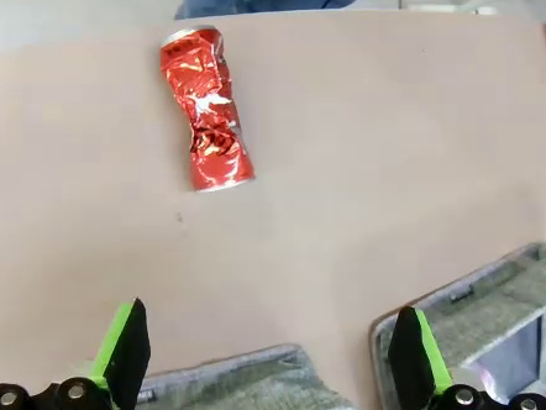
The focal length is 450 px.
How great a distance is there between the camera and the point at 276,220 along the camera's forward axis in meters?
0.440

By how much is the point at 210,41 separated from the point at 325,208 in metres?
0.204

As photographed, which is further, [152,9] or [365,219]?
[152,9]

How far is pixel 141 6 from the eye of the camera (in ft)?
3.830

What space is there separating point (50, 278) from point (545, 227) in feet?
2.265

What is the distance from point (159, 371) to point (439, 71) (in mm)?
480

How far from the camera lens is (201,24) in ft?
1.355

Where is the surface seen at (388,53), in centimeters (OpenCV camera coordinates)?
(13.9, -17.9, 50.2)

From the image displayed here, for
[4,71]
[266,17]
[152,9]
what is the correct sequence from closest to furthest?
[4,71] < [266,17] < [152,9]

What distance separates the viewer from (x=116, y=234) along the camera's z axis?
37.8 centimetres

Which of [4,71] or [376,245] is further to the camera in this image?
[376,245]

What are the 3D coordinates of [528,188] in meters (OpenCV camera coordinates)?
(0.390, -0.026, 0.609)

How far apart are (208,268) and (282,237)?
8.1cm

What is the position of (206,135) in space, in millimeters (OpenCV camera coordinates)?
(-55, -59, 371)

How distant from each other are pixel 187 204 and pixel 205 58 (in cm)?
13.3

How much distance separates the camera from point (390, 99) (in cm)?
50.1

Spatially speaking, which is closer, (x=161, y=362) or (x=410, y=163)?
(x=161, y=362)

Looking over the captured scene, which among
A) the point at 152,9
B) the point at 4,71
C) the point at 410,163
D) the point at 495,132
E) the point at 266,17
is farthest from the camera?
the point at 152,9

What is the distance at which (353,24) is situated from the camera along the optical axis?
1.588ft

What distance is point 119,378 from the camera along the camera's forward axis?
0.111m

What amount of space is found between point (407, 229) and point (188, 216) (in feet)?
0.839

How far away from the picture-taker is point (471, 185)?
0.553 metres

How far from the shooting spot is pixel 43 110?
0.353 metres
